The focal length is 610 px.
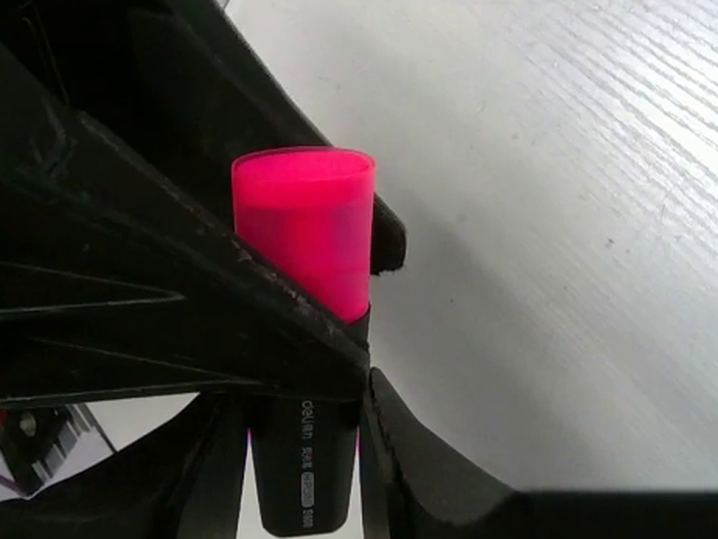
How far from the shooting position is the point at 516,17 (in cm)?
29.8

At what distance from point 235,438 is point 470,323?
0.22 metres

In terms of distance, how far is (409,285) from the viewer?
1.072 ft

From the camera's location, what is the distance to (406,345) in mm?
328

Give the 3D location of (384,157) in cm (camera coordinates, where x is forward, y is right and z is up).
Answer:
(33.3, 1.3, 6.0)

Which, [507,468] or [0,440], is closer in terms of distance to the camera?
[507,468]

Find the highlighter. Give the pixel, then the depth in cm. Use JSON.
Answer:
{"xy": [305, 235], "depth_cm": 11.0}

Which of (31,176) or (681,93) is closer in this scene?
(31,176)

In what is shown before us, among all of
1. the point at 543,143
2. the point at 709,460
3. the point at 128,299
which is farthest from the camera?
the point at 543,143

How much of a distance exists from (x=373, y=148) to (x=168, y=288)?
249mm

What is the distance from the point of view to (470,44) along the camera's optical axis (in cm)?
31.0

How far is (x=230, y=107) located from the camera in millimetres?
123

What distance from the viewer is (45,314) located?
0.334 ft

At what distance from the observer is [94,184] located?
3.36 inches

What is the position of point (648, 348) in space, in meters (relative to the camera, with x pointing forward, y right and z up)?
(0.271, 0.127, -0.035)

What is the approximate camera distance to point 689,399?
26.3 cm

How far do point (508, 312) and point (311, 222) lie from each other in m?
0.21

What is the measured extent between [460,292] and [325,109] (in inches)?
5.12
